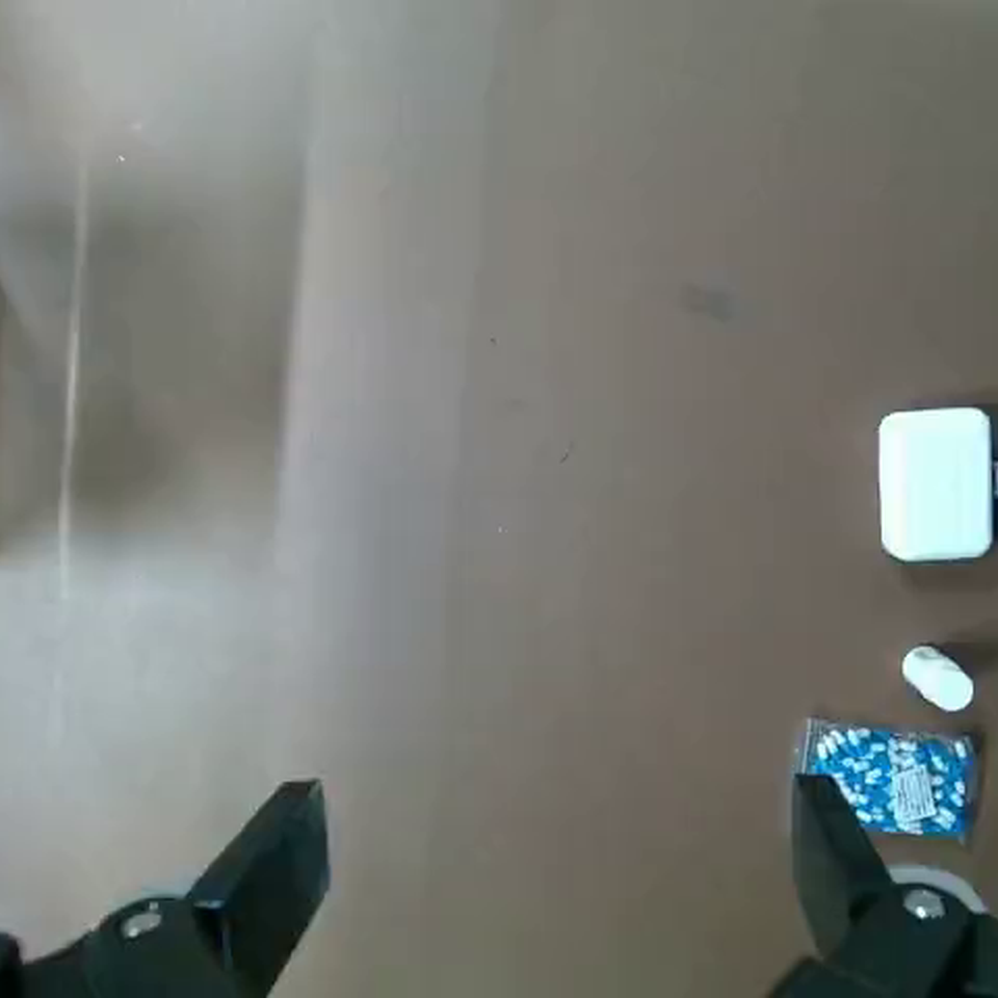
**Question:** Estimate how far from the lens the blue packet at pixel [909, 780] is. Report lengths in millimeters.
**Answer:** 623 millimeters

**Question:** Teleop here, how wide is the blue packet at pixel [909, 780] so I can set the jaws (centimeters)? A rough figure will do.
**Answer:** 8 centimeters

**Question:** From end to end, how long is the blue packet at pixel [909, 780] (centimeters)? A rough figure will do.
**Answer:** 14 centimeters

